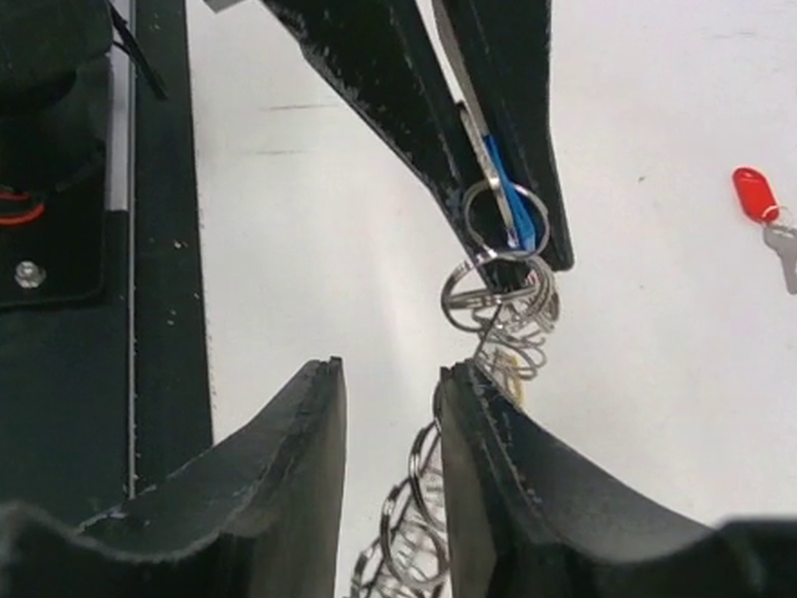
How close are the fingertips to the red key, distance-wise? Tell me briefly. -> The red key sits 41.0 centimeters from the gripper's fingertips.
